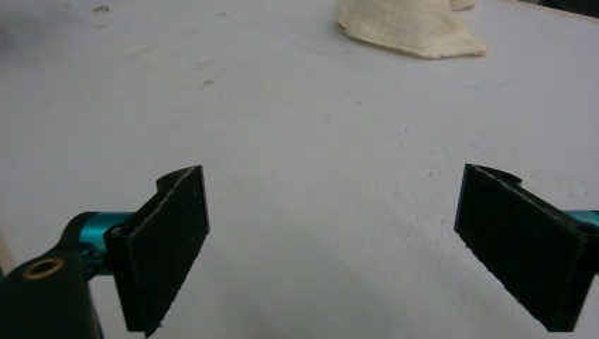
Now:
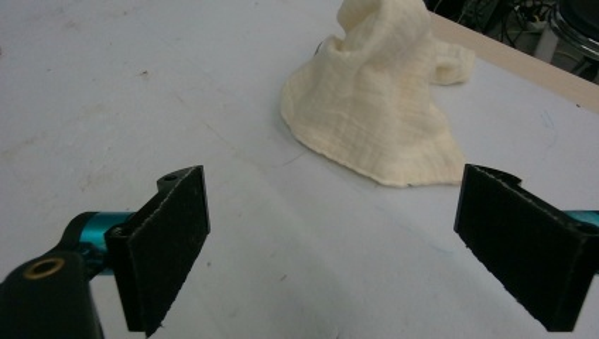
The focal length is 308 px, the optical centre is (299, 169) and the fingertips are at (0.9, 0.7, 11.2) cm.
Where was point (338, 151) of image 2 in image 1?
[385, 37]
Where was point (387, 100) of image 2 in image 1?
out of view
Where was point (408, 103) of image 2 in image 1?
[434, 2]
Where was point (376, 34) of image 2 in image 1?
out of view
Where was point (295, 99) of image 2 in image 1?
[349, 5]
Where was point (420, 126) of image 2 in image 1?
[443, 21]
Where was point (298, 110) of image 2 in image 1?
[353, 9]
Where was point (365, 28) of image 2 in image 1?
out of view
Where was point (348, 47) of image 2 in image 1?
out of view
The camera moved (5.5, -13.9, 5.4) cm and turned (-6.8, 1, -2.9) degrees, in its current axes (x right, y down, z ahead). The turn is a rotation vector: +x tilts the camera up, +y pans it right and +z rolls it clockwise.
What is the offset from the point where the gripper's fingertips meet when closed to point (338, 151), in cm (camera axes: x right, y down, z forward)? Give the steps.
In image 1: (385, 37)
Lens distortion: small
With the camera's turn undone = (385, 37) rotated by (6.8, -1, 2.9) degrees = (392, -3)
Shift in y = -3 − 151 = -154 px
Pixels from centre = -3 − 169 = -172 px
Depth = (focal length × move down − pixels from centre × move ahead) ÷ shift = (308 × (-13.9) − (-172) × 5.4) ÷ (-154) = (-4281.2 − (-928.8)) ÷ (-154) = -3352.4 ÷ (-154) = 21.8 cm
Right of the camera = (x − centre x) × depth ÷ focal length = (338 − 299) × 21.8 ÷ 308 = 2.8 cm
Down from the camera = (y − centre y) × depth ÷ focal length = (151 − 169) × 21.8 ÷ 308 = -1.3 cm
From the fingertips = (right, down, depth) − fingertips = (2.8, -1.3, 21.8) − (0.9, 0.7, 11.2) = (1.9, -2.0, 10.6) cm
If I closed now, would that point be between the fingertips? no
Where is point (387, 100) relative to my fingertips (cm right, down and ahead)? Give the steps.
In image 1: out of view, so can't triangulate
Depth by eye ≈ 19.8 cm
Right of the camera = (x − centre x) × depth ÷ focal length = (387 − 299) × 19.8 ÷ 308 = 5.7 cm
Down from the camera = (y − centre y) × depth ÷ focal length = (100 − 169) × 19.8 ÷ 308 = -4.4 cm
From the fingertips = (right, down, depth) − fingertips = (5.7, -4.4, 19.8) − (0.9, 0.7, 11.2) = (4.8, -5.1, 8.6) cm
If I closed now, would that point be between the fingertips? no
